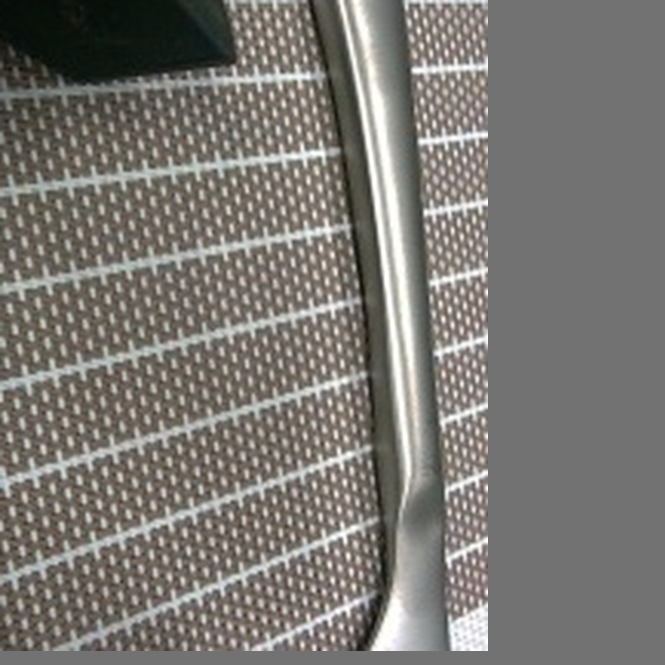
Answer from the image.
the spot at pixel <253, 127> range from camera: 4.1 inches
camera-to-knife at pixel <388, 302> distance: 4.4 inches
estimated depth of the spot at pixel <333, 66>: 4.3 inches
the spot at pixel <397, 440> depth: 4.4 inches
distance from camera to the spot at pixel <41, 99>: 3.6 inches
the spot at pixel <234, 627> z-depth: 4.1 inches
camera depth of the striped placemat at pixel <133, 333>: 3.8 inches
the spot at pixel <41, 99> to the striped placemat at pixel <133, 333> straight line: 1.4 inches
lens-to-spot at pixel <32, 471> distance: 3.6 inches
